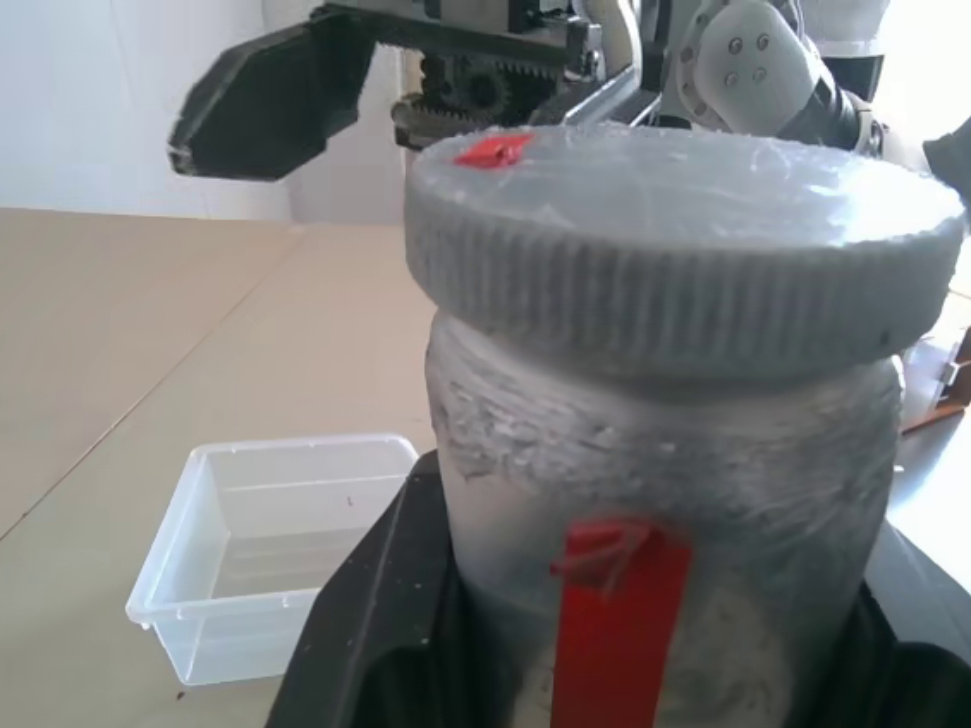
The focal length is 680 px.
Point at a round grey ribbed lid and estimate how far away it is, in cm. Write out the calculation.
Location: (842, 270)
Edges: (407, 234), (952, 272)
Size in the image = sqrt((952 - 407)^2 + (272 - 234)^2) = 546 px
Physical size ≈ 4.8 cm
Depth = focal length * physical size / size in the image = 680 * 4.8 / 546 = 6.0 cm
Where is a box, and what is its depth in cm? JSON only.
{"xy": [265, 515], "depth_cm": 30.5}
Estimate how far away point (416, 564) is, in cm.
6.5
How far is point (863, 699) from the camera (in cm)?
6.5
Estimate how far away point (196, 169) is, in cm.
12.9
